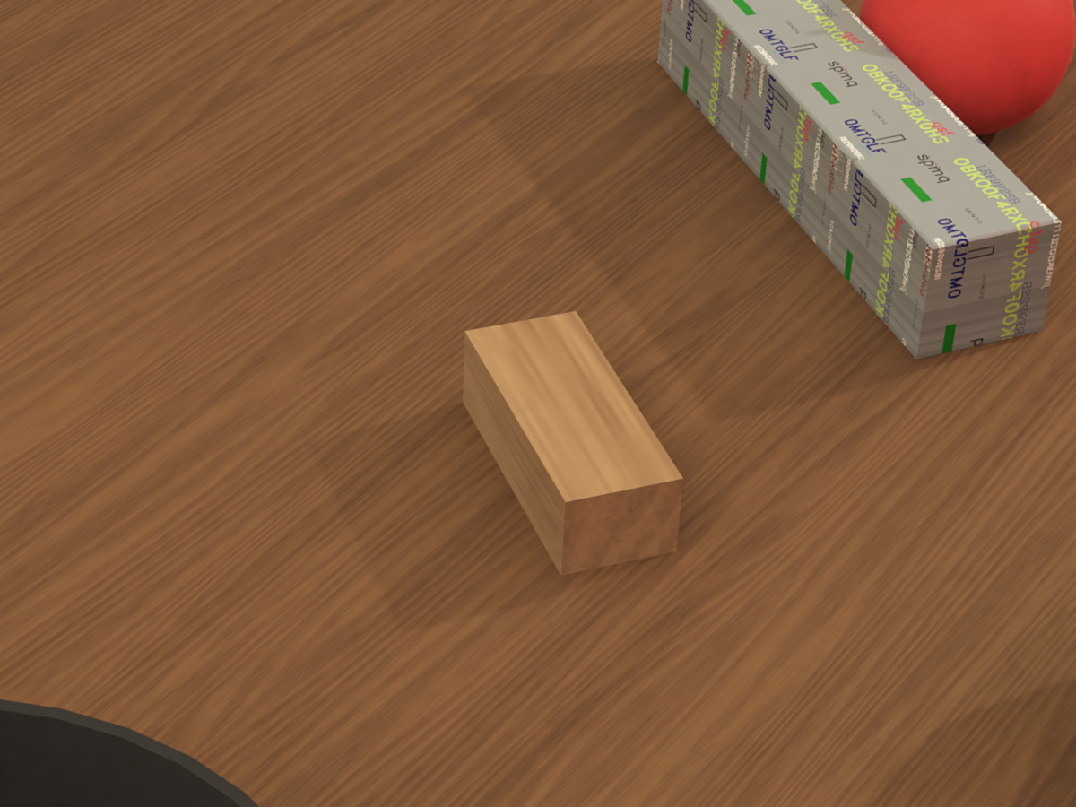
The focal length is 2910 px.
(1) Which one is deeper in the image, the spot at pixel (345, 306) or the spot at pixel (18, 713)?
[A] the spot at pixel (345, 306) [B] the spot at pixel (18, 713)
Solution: A
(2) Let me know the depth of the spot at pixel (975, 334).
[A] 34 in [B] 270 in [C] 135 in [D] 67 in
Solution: A
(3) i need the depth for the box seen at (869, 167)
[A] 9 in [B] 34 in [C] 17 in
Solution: B
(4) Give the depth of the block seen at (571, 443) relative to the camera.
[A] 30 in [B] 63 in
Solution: A
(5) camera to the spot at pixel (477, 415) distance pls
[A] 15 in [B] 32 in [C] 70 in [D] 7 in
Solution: B
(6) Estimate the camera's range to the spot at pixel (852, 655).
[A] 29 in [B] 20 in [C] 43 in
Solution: A
